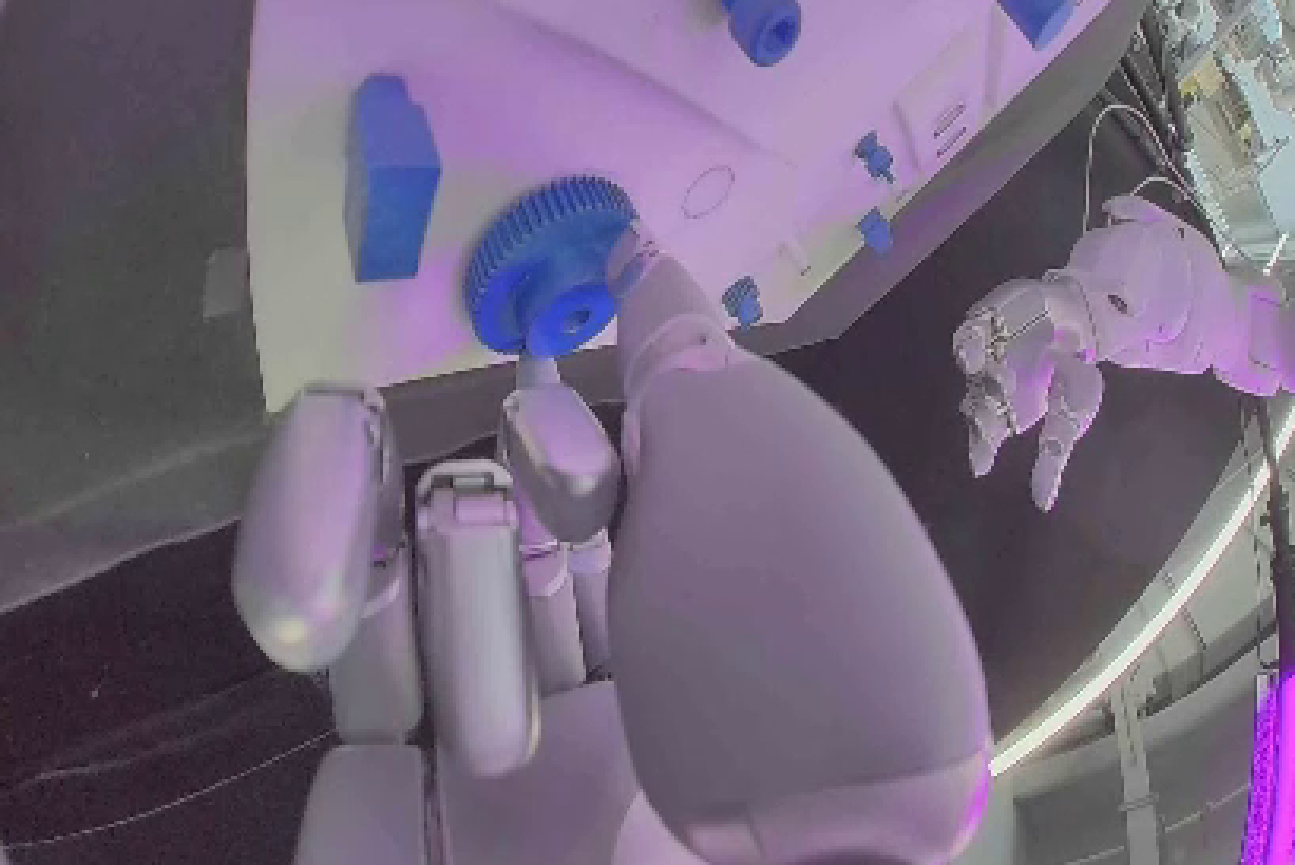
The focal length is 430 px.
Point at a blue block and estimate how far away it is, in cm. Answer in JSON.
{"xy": [394, 175], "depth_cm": 5.2}
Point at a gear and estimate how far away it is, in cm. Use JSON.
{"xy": [546, 270], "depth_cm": 11.3}
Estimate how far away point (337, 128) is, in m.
0.061
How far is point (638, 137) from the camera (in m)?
0.110
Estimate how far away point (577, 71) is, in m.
0.082
